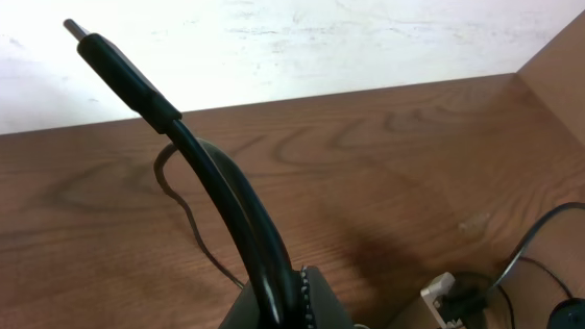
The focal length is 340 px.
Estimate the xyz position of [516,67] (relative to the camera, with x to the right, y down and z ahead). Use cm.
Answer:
(59.6, -25.9, 90.3)

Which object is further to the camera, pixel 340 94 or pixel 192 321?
pixel 340 94

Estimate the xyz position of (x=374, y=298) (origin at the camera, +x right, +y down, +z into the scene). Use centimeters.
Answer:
(10.7, 17.5, 44.1)

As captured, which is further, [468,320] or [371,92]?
[371,92]

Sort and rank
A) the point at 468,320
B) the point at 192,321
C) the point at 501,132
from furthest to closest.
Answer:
1. the point at 501,132
2. the point at 192,321
3. the point at 468,320

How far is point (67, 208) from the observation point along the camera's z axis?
1.246 ft

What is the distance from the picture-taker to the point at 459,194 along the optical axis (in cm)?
60.0

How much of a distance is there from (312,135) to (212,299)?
29.8 cm

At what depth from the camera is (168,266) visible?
1.252ft

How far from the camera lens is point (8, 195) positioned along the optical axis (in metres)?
0.37

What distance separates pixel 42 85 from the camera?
0.37 m

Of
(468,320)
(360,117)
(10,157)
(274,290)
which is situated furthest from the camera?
(360,117)

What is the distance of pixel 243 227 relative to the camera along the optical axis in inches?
3.04

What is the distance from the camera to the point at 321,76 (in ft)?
1.90

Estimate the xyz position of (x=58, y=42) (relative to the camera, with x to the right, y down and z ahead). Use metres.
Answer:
(-0.238, -0.125, 0.339)

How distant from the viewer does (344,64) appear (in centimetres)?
57.4

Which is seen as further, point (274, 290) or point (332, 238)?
point (332, 238)

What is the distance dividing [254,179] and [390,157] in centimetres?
25.3

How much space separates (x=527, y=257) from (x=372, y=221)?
0.952ft

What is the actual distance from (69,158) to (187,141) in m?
0.41

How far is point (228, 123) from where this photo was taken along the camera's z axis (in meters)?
0.52

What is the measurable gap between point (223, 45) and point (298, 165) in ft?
0.66

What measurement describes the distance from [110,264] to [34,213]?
0.10 m
